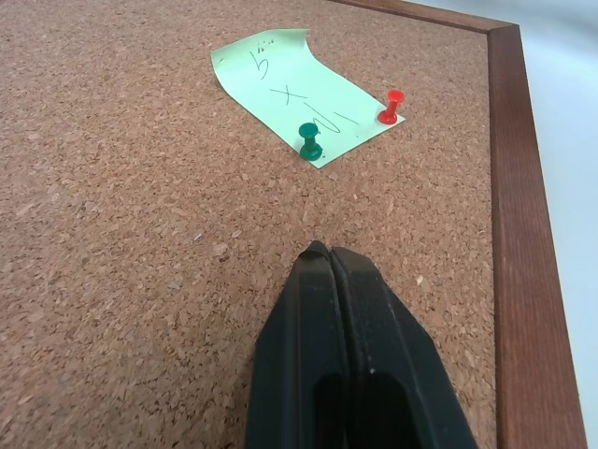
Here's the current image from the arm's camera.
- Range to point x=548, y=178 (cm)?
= 14.4
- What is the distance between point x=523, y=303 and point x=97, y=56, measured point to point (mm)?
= 195
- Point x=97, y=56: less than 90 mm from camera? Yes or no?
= no
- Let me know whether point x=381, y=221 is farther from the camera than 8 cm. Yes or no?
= yes
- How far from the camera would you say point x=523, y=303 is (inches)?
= 4.0
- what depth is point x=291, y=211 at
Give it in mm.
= 118
